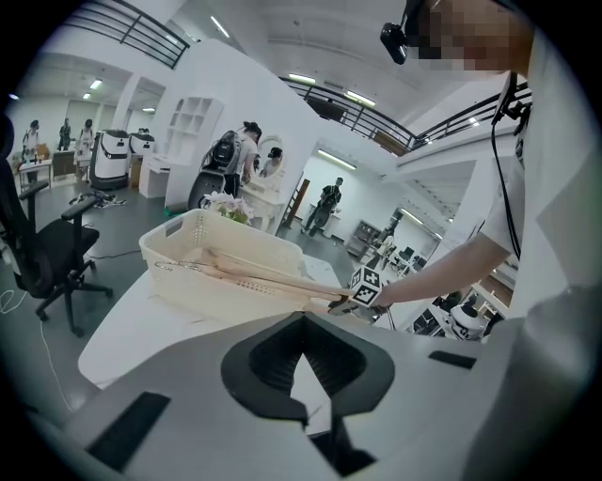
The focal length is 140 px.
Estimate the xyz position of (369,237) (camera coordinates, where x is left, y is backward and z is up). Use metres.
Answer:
(-2.239, -4.356, 0.172)

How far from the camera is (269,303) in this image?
0.25 metres

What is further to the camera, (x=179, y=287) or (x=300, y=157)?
(x=300, y=157)

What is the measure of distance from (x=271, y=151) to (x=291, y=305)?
2167 millimetres

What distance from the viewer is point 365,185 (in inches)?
155.55

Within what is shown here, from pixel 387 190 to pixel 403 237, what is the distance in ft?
5.80

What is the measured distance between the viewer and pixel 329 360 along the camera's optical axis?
7.2 centimetres

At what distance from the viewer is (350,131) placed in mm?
2756

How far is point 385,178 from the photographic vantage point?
11.848 ft

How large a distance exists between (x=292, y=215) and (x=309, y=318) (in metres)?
3.62

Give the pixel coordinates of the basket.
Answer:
(202, 268)

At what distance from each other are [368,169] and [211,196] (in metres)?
4.58

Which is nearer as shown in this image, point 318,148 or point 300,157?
point 300,157

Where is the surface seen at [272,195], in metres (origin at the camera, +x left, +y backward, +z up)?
(0.389, -1.913, 0.653)

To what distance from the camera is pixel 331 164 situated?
3.88 m

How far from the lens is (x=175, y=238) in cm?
29.9

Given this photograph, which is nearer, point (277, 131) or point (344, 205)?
point (277, 131)

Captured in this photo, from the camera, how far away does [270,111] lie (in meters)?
1.60
